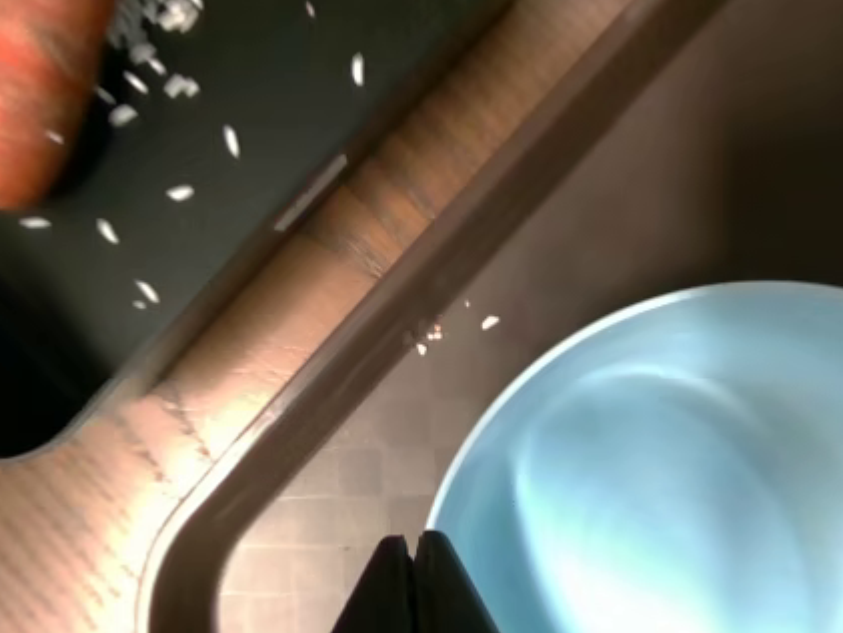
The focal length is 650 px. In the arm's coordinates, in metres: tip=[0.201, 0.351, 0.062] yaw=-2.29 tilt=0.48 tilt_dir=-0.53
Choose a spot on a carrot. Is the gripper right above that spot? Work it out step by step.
Carrot: at (23, 91)
Spot straight below the gripper: (423, 501)
Gap right in the image ≈ -0.090 m
Gap up in the image ≈ 0.095 m
Image right, in the arm's axes = (cos(yaw), sin(yaw)) = (cos(-2.29), sin(-2.29)) = (-0.659, -0.752)
Image up, in the arm's axes = (-sin(yaw), cos(yaw)) = (0.752, -0.659)
Move = gap right · image right + gap up · image up = -0.090 · (-0.659, -0.752) + 0.095 · (0.752, -0.659) = (0.131, 0.005) m
New position = tip + move = (0.201, 0.351) + (0.131, 0.005) = (0.332, 0.356) m
Distance to move = √(0.131² + 0.005²) = 0.131 m
Lined up (within 0.02 m)? 0.131 ≥ 0.02, so no
